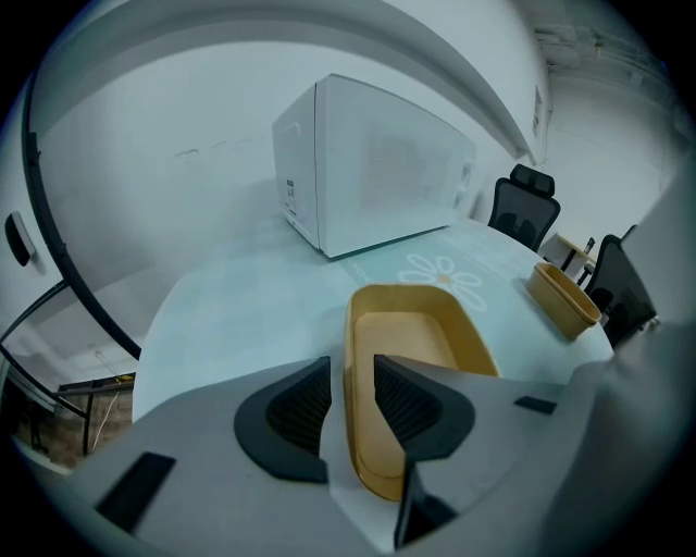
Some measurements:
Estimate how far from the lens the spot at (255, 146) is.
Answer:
0.373 m
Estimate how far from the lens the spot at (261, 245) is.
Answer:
0.310 m
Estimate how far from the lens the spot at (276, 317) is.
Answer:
0.178 m
